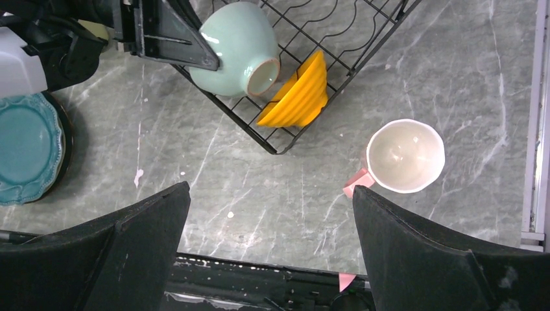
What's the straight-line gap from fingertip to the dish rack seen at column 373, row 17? Something like 38.4 centimeters.
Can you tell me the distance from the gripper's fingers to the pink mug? Something like 30.3 centimeters.
